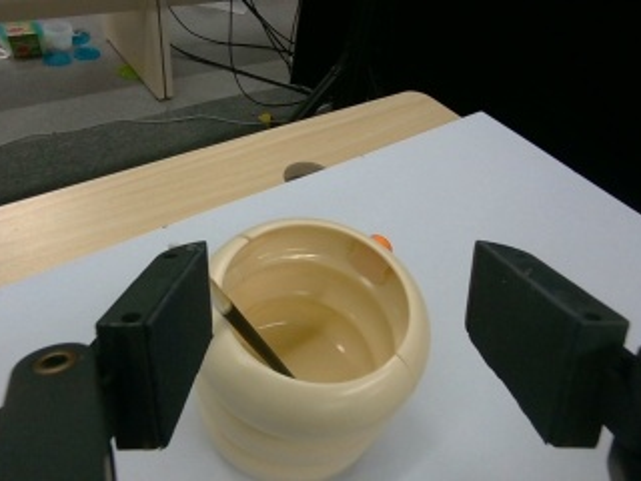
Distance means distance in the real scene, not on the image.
- distance pixel (x=365, y=117) and pixel (x=259, y=49)
No need to be exact. Tell me briefly.
- They're about 1670 millimetres apart.
- How far back from the lens is pixel (x=95, y=37)? No need to be exact. Tell me briefly.
- Its depth is about 1792 millimetres.
- Find the thin dark stick. Give the pixel, then the depth in mm. If something is missing from the image, reply missing.
- (x=251, y=335), 161 millimetres
